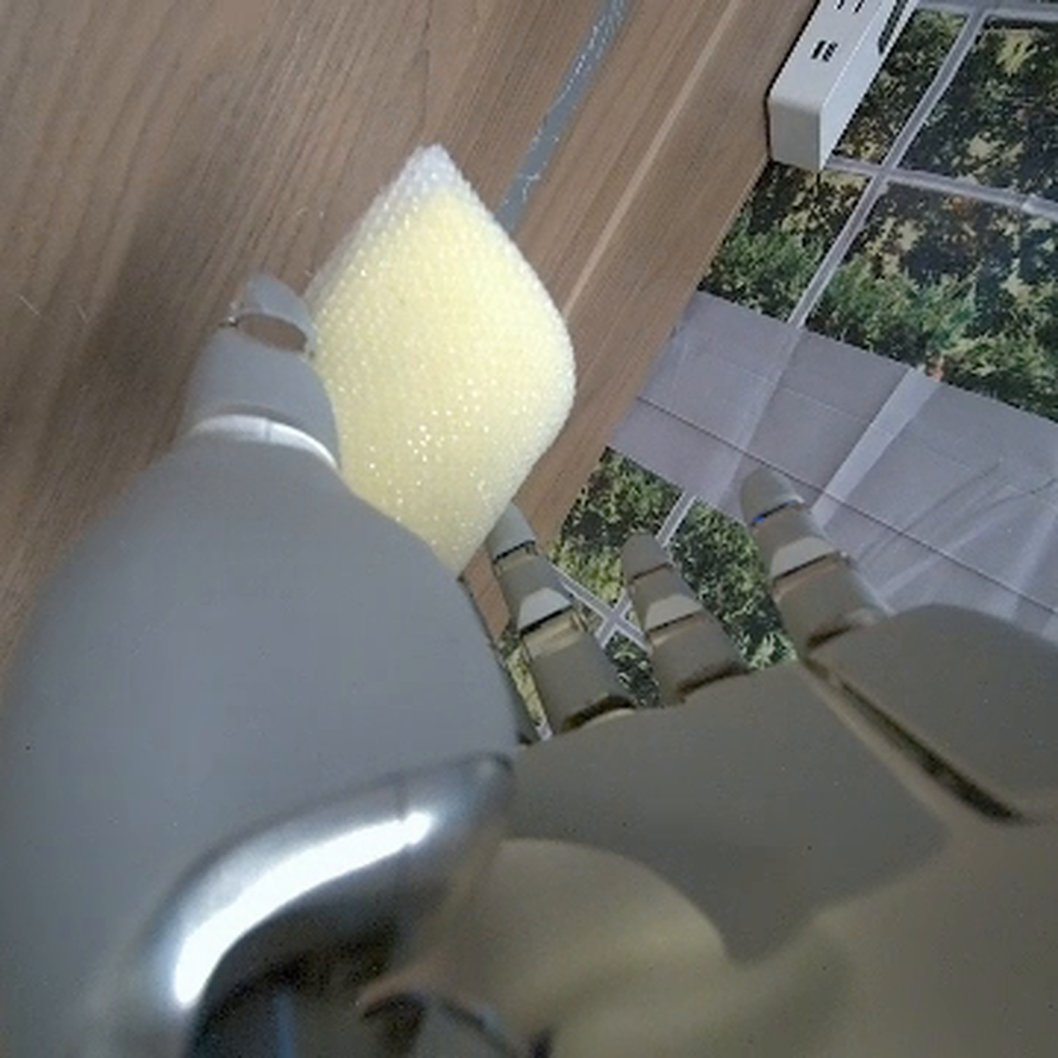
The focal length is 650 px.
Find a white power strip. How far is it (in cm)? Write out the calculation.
Pixel: (836, 42)
Opposite edges: (795, 52), (861, 90)
Apparent span = √((861 - 795)² + (90 - 52)²) = 76 px
True span ≈ 6.1 cm
Distance from the camera = focal length × true span / apparent span = 650 × 6.1 / 76 = 52.2 cm
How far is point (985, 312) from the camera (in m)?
0.472
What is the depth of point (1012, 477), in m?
0.445
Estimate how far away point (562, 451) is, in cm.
53.4
